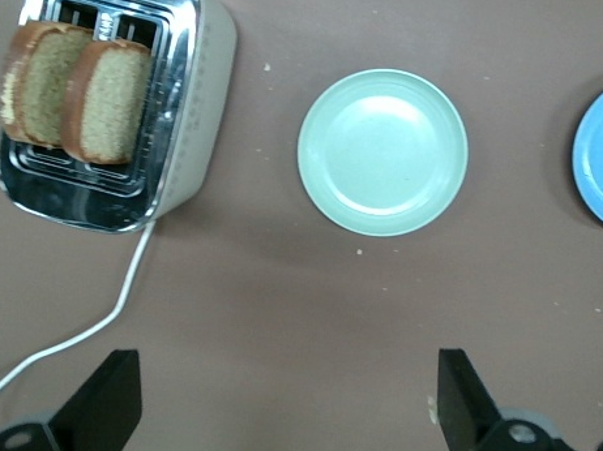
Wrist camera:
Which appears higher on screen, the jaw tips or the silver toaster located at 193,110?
The silver toaster located at 193,110
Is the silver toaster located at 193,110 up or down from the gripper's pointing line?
Up
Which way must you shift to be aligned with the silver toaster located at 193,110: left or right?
Left
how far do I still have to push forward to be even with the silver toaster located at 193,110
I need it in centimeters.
About 31.9 centimeters
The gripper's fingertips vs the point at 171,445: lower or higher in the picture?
Higher
